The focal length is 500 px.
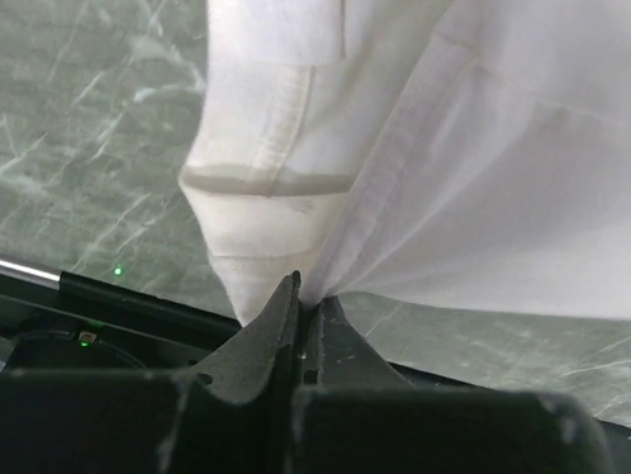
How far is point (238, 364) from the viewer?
0.273 ft

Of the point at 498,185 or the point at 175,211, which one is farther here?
the point at 175,211

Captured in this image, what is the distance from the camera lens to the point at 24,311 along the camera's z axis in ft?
0.759

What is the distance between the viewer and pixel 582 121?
5.73 inches

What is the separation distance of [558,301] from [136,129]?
0.177 metres

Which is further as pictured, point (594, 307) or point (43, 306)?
point (43, 306)

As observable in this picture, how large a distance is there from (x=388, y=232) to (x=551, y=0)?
0.090 metres

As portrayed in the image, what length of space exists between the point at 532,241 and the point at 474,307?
4.6 cm

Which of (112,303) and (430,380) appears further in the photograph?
(430,380)

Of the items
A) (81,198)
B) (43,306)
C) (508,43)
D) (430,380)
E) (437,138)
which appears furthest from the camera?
(430,380)

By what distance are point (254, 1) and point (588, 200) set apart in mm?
125

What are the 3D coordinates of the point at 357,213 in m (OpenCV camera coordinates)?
(0.015, -0.008, 0.175)

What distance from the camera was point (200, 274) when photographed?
8.41 inches

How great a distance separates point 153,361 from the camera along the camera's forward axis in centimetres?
24.9

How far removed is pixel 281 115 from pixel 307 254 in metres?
0.060

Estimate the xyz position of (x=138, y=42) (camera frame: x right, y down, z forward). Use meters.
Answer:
(-0.049, -0.054, 0.137)

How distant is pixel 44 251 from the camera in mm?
212

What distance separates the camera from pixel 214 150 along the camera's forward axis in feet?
0.535

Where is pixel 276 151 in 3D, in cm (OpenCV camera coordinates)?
(-1.2, -2.8, 16.2)

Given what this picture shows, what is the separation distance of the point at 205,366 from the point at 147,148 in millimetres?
103

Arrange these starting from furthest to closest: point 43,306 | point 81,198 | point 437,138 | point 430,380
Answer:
1. point 430,380
2. point 43,306
3. point 81,198
4. point 437,138

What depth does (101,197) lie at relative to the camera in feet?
0.604

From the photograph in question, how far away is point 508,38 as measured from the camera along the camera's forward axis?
0.129 metres
